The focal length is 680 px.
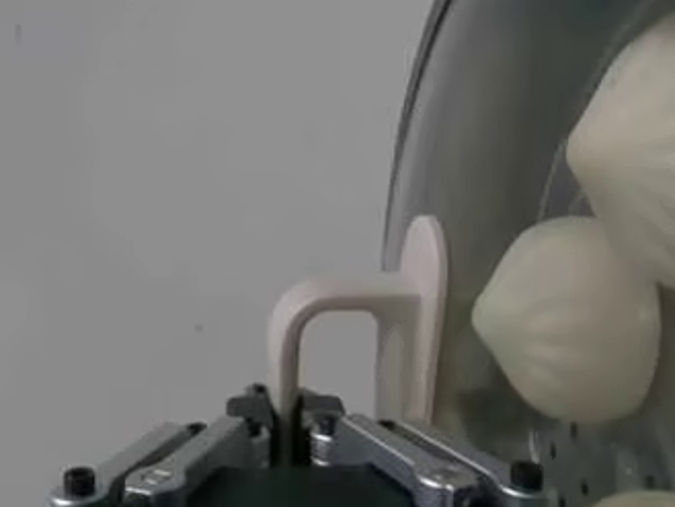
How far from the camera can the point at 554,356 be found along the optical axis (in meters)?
0.25

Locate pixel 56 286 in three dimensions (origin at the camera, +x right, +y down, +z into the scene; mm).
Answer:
(-223, 26, 511)

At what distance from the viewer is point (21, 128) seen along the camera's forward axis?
48.4 centimetres

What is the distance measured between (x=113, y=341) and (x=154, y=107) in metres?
0.19

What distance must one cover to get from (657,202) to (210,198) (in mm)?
384

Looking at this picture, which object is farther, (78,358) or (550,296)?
(78,358)

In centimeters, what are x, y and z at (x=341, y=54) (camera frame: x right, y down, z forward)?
(0.1, -14.9, 50.8)

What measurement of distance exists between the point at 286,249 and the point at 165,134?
0.13m

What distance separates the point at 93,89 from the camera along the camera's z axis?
0.49 meters

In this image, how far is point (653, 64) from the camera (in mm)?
177

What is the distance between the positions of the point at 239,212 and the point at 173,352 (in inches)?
4.94

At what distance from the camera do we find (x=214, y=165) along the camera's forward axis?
0.51m

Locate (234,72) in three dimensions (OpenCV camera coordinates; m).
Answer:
(-0.078, -0.135, 0.499)

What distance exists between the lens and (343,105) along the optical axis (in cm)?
51.6

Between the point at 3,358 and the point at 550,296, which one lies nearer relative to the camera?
the point at 550,296

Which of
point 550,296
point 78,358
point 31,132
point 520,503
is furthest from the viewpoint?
point 78,358

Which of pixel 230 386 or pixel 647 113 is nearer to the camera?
pixel 647 113

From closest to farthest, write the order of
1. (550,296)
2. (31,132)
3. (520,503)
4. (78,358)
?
(520,503)
(550,296)
(31,132)
(78,358)

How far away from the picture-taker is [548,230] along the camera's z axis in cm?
26.4

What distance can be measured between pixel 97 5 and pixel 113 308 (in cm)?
23.2

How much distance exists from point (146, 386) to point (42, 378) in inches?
3.38

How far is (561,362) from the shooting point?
249 millimetres

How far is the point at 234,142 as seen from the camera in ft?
1.67
